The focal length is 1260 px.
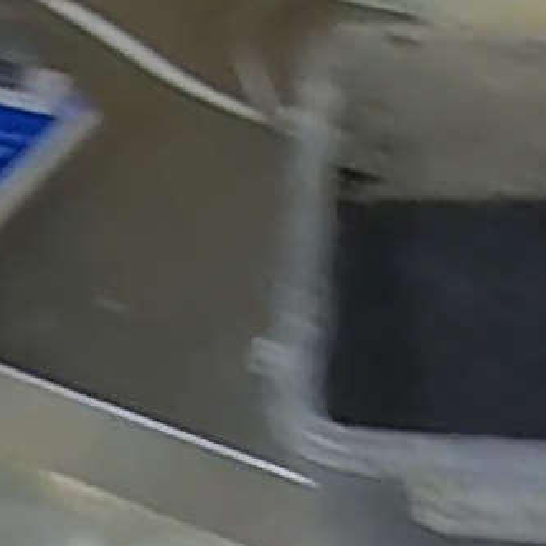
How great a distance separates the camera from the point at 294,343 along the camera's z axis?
1.038 feet

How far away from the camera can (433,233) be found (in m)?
0.441

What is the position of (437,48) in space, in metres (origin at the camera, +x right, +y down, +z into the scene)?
(0.058, -0.078, 0.460)

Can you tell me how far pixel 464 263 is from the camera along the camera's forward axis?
423mm

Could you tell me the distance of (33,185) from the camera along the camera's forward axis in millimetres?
477

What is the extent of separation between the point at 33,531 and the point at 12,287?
27.2cm

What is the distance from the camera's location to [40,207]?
0.473 meters

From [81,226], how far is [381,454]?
0.214 meters

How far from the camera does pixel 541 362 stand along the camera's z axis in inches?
15.45

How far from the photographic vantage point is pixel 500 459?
0.272 m

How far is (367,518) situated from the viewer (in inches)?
12.37

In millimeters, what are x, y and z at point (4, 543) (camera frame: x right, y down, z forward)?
(-147, 147, 674)

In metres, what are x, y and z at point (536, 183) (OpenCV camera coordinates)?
(0.096, -0.032, 0.472)

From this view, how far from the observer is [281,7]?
0.566 m
